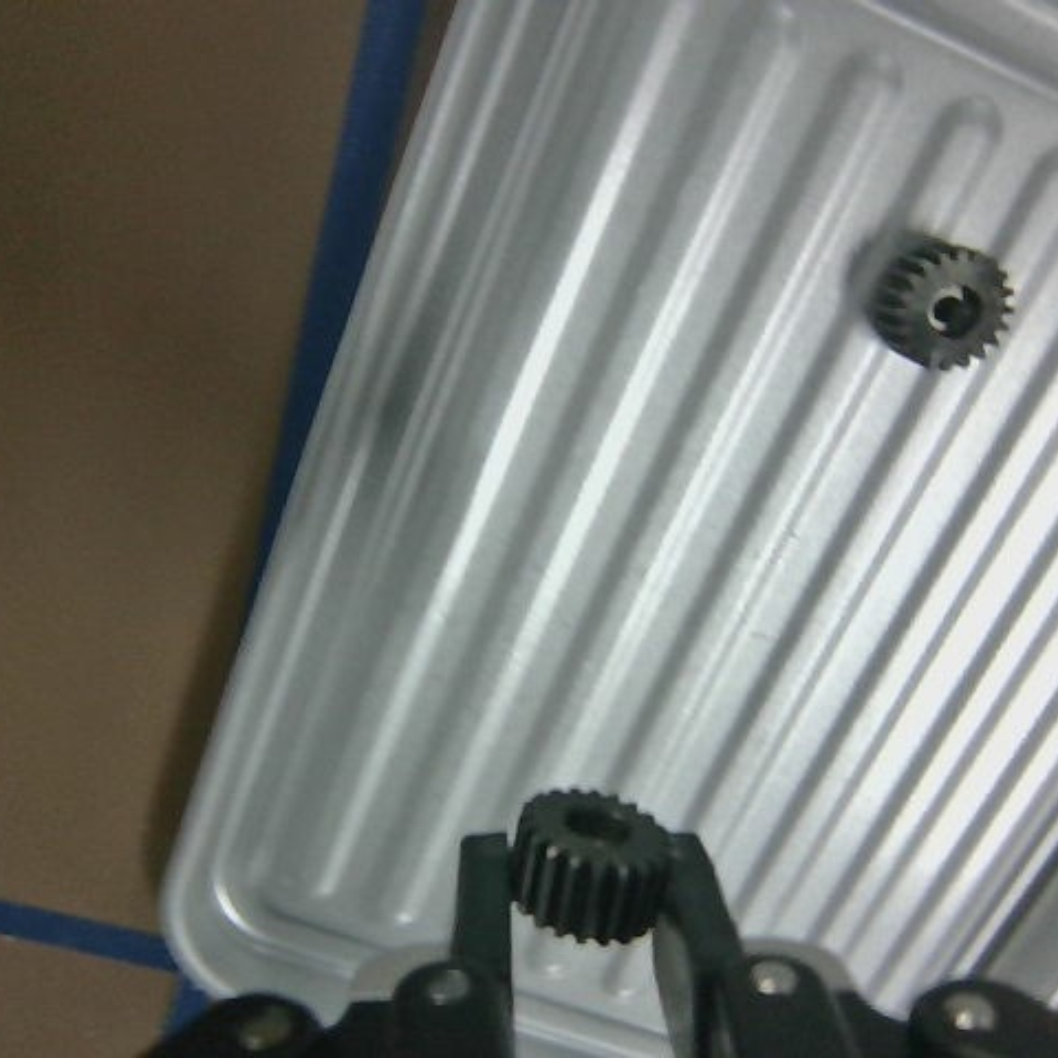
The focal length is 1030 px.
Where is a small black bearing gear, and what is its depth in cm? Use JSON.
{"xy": [591, 858], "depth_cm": 13.8}
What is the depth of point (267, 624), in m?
0.206
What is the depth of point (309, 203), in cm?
18.6
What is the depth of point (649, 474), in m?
0.202
